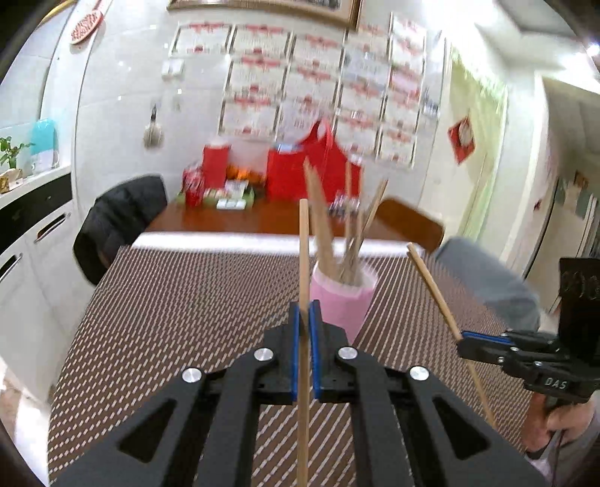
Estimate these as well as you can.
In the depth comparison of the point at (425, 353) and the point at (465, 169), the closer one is the point at (425, 353).
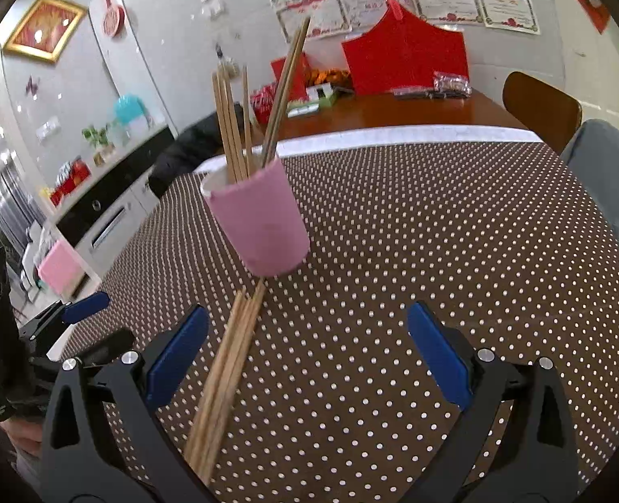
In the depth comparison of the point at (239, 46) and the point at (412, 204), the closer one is the point at (412, 204).
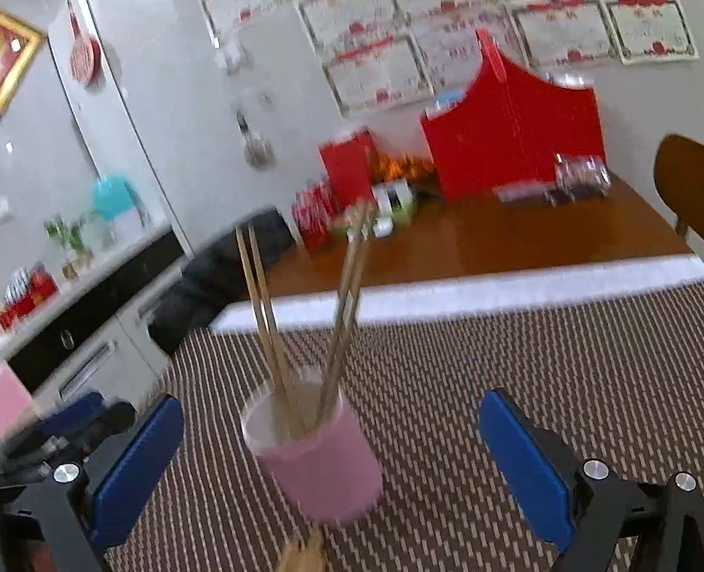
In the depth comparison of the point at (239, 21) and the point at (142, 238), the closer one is the point at (239, 21).
